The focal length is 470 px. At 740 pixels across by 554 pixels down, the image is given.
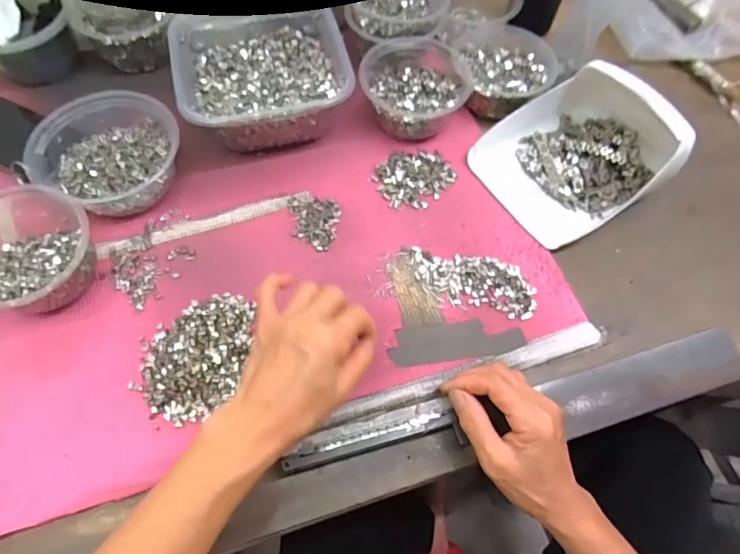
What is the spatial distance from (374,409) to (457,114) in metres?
0.346

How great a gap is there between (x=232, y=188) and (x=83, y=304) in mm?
178

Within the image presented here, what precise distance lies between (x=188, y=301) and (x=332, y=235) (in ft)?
0.491

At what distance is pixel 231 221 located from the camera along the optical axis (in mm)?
480

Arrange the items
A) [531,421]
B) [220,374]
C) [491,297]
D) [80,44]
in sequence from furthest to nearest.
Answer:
[80,44] > [491,297] > [220,374] > [531,421]

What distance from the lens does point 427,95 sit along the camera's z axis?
528mm

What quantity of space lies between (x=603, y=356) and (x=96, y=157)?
0.518m

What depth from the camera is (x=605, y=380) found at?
42.0 cm

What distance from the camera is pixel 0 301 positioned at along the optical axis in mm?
381

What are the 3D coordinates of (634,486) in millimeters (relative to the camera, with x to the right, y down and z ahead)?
(302, 239, 540)

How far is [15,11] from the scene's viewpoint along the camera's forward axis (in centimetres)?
50.9

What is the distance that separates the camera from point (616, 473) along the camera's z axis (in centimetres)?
54.9

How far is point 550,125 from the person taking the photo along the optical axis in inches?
21.16

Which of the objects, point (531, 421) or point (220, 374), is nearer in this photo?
point (531, 421)

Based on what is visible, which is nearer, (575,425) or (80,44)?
(575,425)

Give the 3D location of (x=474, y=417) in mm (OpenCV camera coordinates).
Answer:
(78, 106, 357)

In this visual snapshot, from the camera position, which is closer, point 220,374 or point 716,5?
point 220,374

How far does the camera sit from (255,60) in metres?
0.532

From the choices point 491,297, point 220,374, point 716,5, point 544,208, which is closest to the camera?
point 220,374

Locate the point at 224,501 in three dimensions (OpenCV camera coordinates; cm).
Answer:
(-9.0, 13.9, 29.2)

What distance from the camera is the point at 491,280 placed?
451 mm

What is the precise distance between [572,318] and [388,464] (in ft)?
0.699

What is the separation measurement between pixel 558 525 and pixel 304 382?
0.684ft
